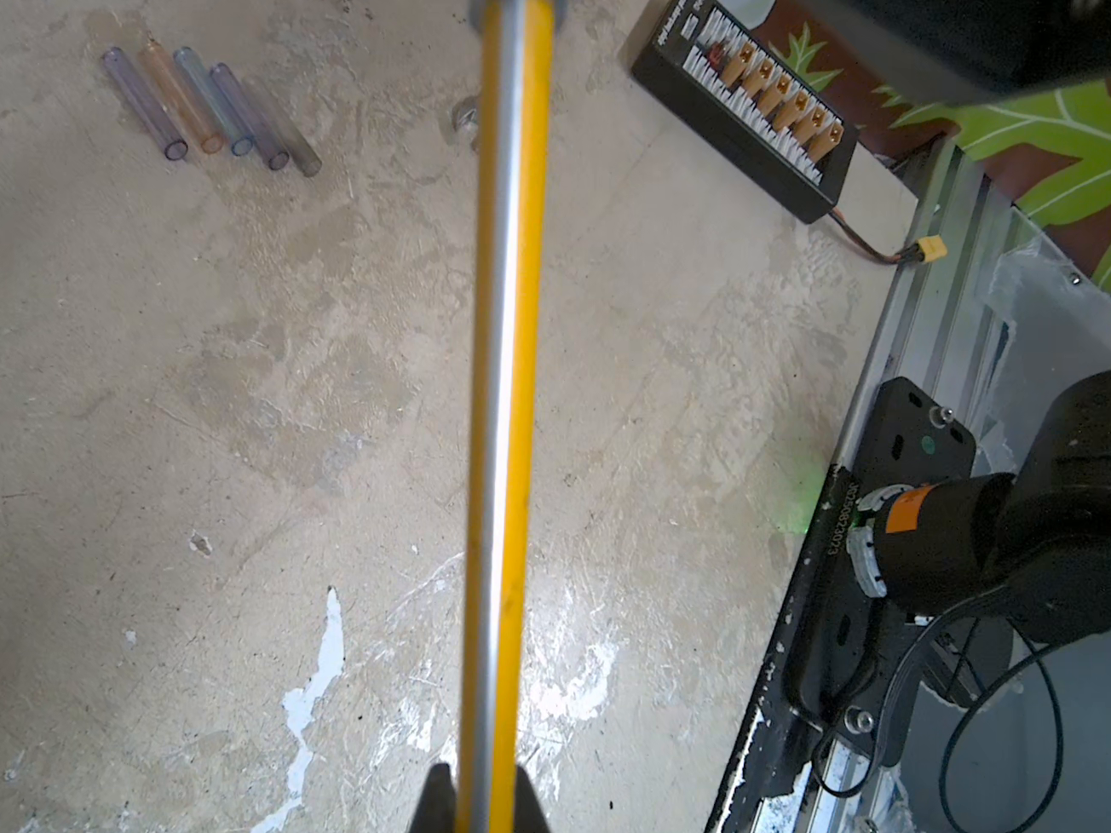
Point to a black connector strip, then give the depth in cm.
745,105, 33.5 centimetres
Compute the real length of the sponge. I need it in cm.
The camera can't see the sponge from here.
